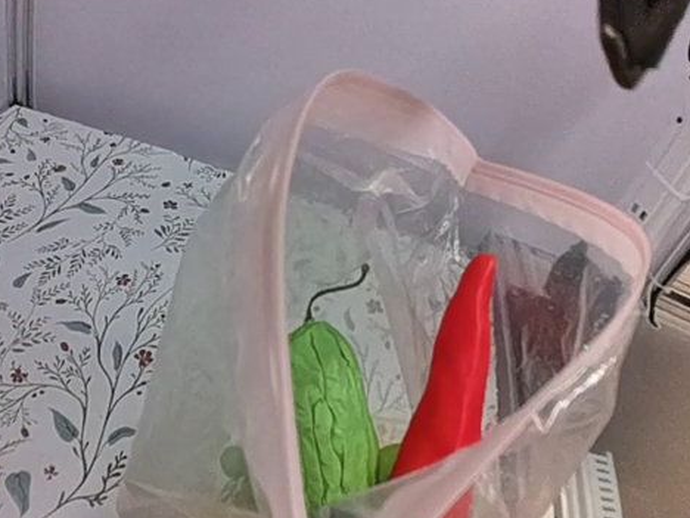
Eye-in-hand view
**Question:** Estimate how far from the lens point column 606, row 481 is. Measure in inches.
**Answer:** That's 17 inches.

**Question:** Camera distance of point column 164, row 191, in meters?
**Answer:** 0.55 meters from the camera.

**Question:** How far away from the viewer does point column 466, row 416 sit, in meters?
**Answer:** 0.19 meters, roughly.

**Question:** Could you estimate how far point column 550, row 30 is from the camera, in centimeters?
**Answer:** 52 centimeters from the camera.

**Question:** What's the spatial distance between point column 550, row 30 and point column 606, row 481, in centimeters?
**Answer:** Roughly 50 centimeters in a straight line.

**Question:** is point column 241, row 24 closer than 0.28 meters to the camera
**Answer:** No

